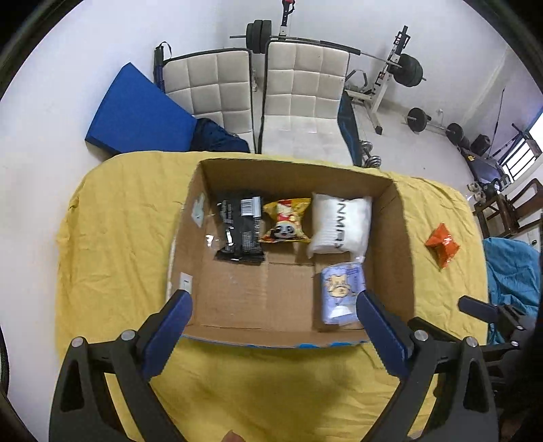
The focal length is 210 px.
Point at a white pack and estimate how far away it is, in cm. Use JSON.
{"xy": [339, 223], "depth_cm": 32.0}
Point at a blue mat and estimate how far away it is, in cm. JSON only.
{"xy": [135, 112], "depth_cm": 49.8}
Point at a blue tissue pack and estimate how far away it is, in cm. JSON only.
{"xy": [339, 294], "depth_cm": 31.2}
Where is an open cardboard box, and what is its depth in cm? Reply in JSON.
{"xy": [400, 238], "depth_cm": 27.6}
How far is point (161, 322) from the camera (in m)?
0.078
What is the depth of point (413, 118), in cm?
168.8
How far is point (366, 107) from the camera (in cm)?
179.5
